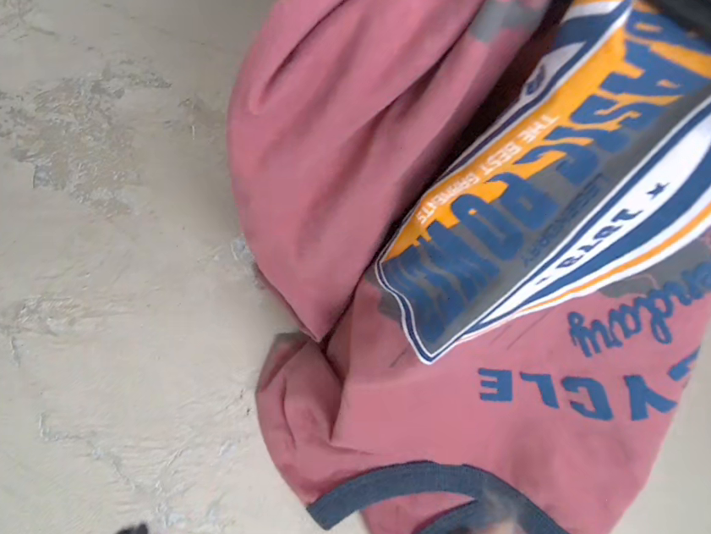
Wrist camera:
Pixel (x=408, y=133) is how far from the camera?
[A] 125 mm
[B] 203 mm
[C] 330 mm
B
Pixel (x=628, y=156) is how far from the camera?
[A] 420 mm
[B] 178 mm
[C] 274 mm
B
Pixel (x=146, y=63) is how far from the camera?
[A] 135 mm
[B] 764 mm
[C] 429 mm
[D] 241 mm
C
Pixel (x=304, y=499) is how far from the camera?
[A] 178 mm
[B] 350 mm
B
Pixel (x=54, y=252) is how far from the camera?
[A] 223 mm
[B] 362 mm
B
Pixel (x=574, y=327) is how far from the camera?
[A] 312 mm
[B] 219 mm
A
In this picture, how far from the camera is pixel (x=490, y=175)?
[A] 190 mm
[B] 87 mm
A
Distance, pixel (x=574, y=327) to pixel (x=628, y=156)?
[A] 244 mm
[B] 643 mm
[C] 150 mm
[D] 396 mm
C
